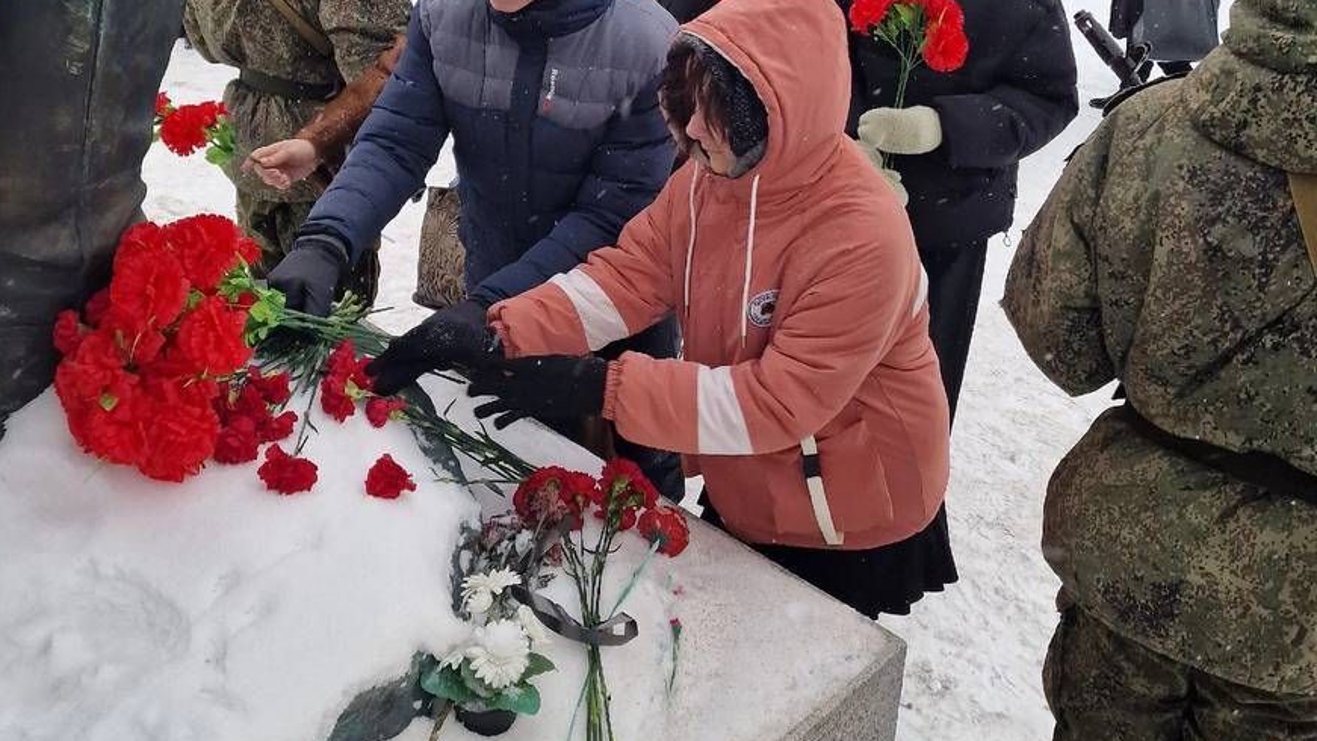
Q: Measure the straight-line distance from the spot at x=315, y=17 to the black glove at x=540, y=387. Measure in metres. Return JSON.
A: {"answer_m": 1.296}
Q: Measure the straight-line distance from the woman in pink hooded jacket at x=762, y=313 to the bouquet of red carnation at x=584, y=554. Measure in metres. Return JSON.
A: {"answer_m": 0.449}
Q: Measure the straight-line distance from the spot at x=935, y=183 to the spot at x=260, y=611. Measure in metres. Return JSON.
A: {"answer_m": 1.816}
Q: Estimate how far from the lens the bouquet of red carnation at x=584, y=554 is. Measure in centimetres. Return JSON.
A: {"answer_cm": 220.1}
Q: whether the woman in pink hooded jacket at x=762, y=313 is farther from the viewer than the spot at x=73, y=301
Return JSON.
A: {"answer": true}
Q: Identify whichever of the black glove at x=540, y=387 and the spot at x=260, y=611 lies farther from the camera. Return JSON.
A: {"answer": "black glove at x=540, y=387"}
